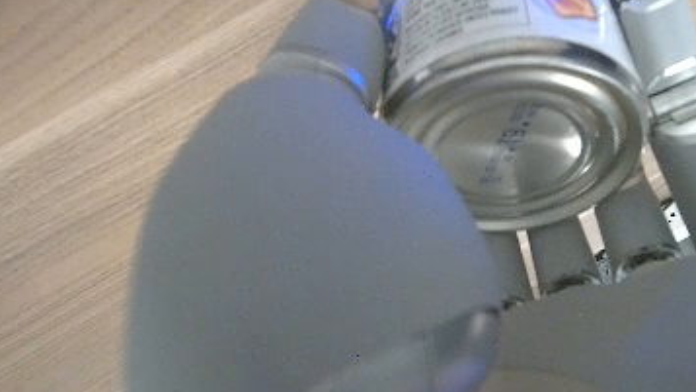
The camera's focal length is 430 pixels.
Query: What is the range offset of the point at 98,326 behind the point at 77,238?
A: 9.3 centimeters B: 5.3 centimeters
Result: A
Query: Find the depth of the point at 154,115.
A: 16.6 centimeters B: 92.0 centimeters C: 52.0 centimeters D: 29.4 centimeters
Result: D
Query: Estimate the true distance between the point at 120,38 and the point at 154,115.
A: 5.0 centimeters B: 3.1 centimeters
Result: A
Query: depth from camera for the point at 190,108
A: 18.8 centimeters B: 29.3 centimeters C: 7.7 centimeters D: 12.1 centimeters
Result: B
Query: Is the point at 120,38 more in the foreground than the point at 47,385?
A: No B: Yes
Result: B
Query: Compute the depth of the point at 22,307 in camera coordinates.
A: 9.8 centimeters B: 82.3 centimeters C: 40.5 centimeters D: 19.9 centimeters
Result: C
